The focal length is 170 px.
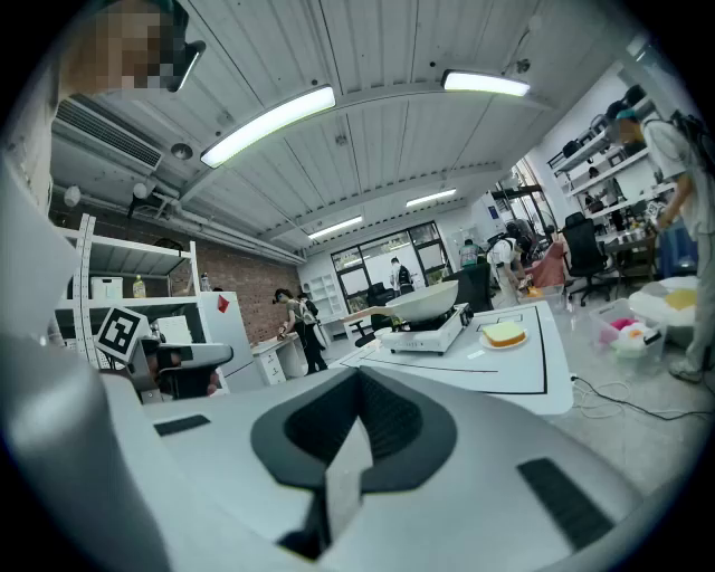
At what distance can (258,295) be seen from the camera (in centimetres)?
299.5

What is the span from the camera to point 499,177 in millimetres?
3178

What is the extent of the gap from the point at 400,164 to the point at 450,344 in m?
2.97

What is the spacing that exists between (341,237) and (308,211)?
162.0cm

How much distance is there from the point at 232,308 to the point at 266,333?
1.43 meters

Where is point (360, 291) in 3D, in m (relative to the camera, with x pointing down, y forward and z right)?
(0.222, 4.593, 0.071)

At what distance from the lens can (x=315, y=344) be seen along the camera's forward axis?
2.50m

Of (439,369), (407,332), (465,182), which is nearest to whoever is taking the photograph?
(439,369)

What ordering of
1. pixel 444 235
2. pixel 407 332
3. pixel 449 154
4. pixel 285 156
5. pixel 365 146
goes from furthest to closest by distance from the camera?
pixel 444 235 > pixel 449 154 > pixel 365 146 > pixel 285 156 > pixel 407 332

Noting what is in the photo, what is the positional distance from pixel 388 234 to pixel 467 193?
267.3cm

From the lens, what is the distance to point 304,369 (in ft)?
8.70

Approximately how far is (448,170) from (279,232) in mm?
3719

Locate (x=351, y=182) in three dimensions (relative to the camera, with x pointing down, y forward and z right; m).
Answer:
(-1.722, 2.637, -0.109)

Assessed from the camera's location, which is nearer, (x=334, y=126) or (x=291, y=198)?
(x=334, y=126)

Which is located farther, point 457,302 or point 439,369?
point 457,302

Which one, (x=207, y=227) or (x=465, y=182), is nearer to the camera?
(x=207, y=227)

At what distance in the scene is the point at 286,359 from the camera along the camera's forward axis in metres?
2.57

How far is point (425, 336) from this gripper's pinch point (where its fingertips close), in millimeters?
476

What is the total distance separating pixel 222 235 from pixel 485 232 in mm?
6292

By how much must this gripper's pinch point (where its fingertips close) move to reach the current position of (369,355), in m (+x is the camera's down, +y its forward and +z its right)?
(0.270, 0.602, 0.058)

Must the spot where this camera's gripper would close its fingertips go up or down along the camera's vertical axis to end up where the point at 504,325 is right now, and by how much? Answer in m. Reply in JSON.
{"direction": "down", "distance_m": 0.081}

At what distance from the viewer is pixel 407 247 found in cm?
451.6

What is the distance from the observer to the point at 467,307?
0.64 m

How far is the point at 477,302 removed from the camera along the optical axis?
137.8 cm

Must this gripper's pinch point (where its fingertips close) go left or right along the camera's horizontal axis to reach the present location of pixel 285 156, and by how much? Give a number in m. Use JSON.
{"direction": "left", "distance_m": 0.877}

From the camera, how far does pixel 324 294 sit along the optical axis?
4.54 m

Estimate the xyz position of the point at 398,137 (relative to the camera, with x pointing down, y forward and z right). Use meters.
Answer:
(-1.988, 1.853, 0.556)
